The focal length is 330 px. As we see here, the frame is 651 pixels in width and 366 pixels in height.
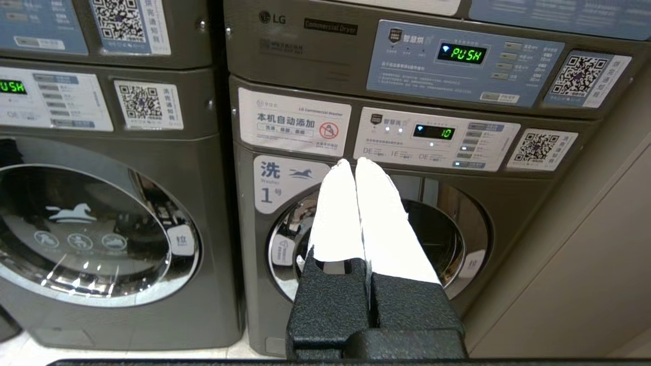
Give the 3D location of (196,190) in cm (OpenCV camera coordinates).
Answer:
(-27.6, 1.6, 70.0)

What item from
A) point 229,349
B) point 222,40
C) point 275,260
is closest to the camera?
point 222,40

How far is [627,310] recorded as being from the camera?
944 millimetres

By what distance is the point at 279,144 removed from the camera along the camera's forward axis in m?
0.599

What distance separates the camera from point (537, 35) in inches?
18.65

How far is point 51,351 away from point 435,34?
1444mm

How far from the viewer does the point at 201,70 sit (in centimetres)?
55.2

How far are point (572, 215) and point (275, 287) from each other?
725mm

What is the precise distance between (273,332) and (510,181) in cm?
80.4

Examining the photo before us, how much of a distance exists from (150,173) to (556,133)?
769 mm

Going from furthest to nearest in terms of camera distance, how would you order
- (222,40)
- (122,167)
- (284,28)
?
(122,167) → (222,40) → (284,28)

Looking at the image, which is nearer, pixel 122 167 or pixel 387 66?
pixel 387 66

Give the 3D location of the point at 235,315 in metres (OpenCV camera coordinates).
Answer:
(-0.291, 0.423, 1.054)

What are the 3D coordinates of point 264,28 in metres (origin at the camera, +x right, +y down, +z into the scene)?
(-0.090, -0.224, 0.478)

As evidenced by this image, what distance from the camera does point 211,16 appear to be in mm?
517

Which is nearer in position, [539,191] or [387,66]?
[387,66]

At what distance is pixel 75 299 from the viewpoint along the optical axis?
2.892 ft

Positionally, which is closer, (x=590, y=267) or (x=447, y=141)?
(x=447, y=141)

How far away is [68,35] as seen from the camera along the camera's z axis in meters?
0.482

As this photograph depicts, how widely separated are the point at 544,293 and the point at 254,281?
31.05 inches

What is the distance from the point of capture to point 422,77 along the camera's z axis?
0.509m

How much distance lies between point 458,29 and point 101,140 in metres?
0.625

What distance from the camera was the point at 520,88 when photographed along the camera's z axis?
52.3 cm
